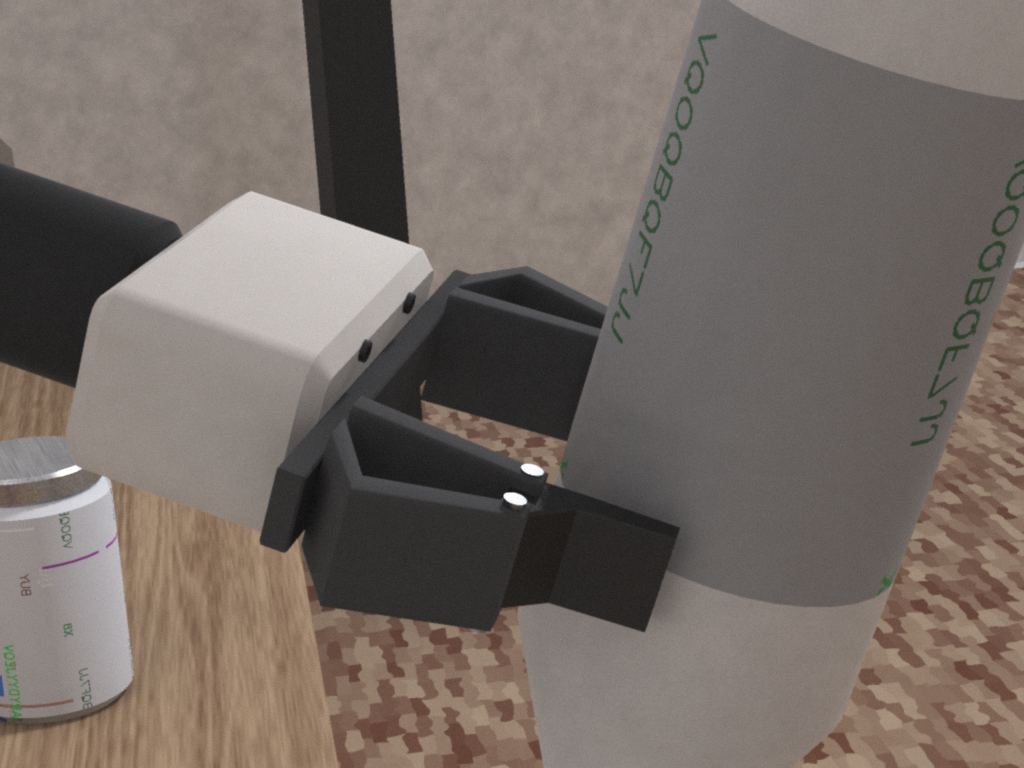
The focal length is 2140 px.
What's the 3D distance pixel 7,128 to pixel 17,661? Round it. Write numbers in words.

twelve feet

Tell me how far into the scene pixel 34,163 sits, measured from the camera. Round it. Write numbers in words.

fifteen feet

Could you estimate how far pixel 17,661 is from the camera? Round it. Write numbers in words.

four feet

